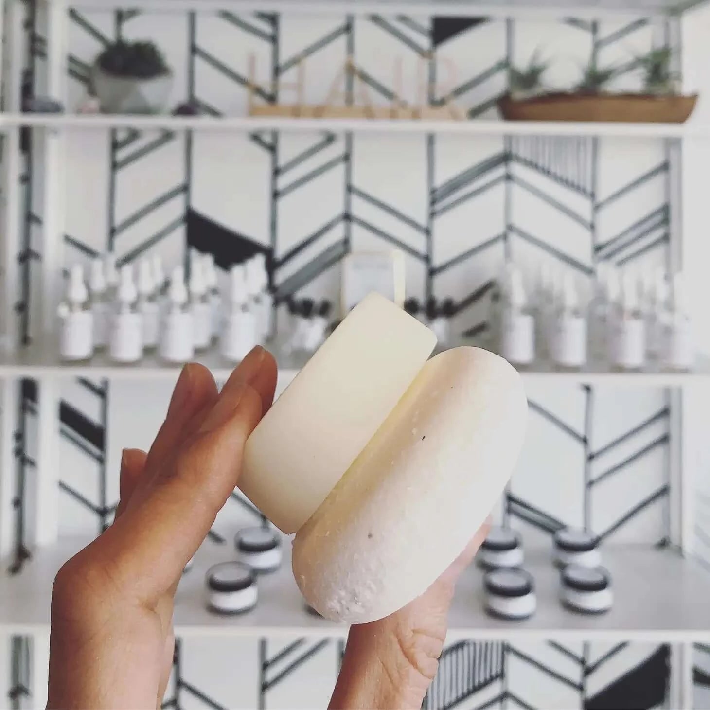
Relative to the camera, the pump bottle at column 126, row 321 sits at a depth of 1382 millimeters.
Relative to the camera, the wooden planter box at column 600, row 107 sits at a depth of 1405 millimeters.
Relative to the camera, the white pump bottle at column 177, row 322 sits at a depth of 1387 millimeters.
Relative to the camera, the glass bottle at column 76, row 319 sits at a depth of 1384 millimeters.
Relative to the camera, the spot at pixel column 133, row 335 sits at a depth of 1387 millimeters.
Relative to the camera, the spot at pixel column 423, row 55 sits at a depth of 1570 millimeters.
